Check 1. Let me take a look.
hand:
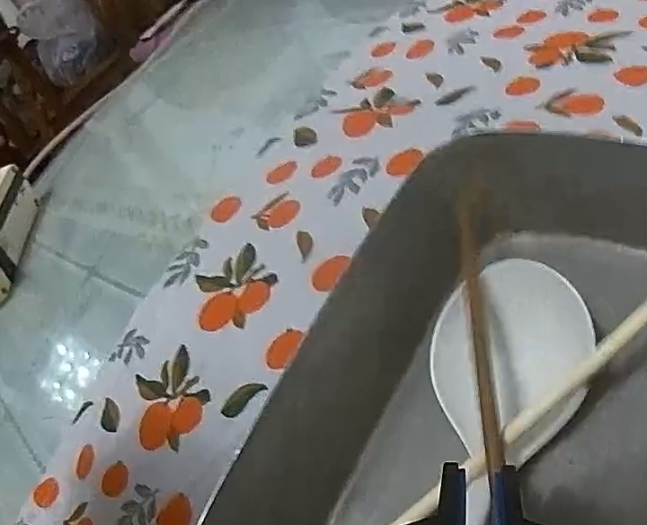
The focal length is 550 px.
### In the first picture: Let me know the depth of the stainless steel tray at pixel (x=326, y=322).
17.0 cm.

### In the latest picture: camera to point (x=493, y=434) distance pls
14.2 cm.

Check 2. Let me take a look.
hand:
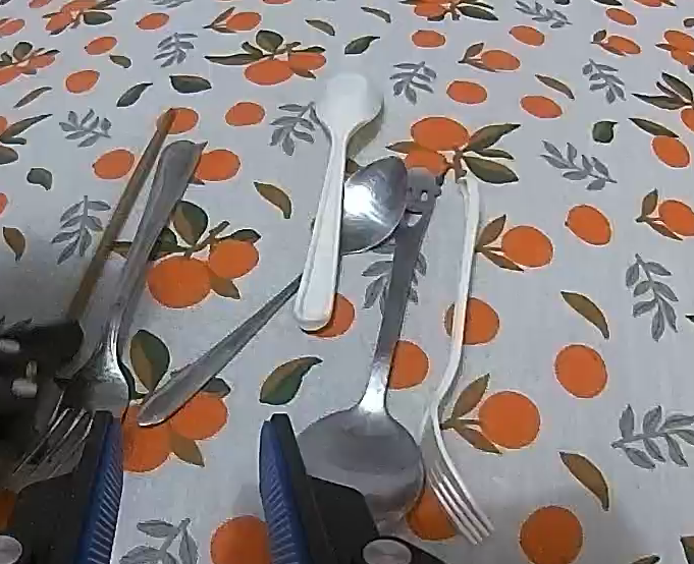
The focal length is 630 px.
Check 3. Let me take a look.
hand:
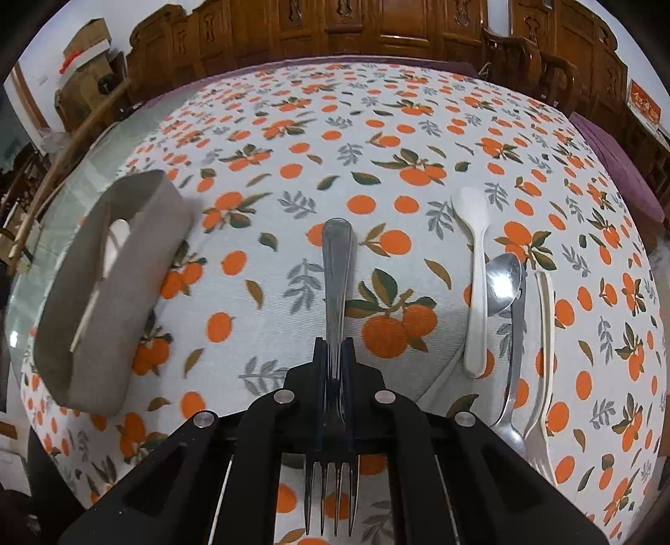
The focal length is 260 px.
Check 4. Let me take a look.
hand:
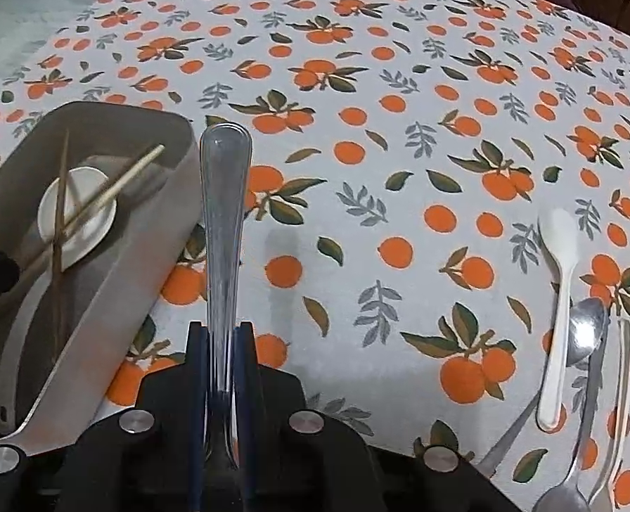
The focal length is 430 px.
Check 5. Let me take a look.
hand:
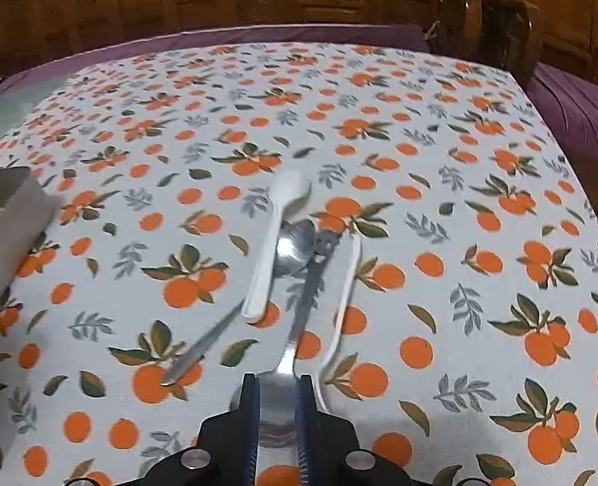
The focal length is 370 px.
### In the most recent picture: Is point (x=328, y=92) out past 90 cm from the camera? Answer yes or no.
No.

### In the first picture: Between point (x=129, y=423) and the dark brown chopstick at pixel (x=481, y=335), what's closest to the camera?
The dark brown chopstick at pixel (x=481, y=335).

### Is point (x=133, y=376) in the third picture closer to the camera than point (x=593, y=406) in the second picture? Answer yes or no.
Yes.

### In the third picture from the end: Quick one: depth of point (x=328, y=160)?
22.2 cm.

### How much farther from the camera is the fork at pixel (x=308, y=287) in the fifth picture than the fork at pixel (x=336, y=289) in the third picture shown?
9.8 cm.

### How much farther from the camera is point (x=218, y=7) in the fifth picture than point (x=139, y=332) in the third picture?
95.3 cm.

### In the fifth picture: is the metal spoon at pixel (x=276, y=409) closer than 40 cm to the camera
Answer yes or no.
Yes.

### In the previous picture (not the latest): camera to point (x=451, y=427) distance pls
20.3 cm.

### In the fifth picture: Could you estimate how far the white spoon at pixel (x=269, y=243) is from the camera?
26.4 cm.

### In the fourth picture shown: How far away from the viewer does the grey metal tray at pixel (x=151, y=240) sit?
21.0 cm.

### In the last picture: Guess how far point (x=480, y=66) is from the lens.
54.3 cm.

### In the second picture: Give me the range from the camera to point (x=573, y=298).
23.6 cm.

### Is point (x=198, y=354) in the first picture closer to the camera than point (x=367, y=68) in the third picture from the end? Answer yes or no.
Yes.

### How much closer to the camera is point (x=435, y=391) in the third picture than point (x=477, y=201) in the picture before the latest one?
15.1 cm.

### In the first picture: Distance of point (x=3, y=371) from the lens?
43.1 cm.

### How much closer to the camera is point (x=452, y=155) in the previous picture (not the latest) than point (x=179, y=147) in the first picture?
18.5 cm.

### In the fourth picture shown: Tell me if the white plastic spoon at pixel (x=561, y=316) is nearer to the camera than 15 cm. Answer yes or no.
No.

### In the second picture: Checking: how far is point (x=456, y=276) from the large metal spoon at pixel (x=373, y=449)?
7.7 cm.

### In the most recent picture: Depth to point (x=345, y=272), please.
25.1 cm.

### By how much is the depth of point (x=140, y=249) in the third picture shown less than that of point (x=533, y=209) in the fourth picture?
12.7 cm.

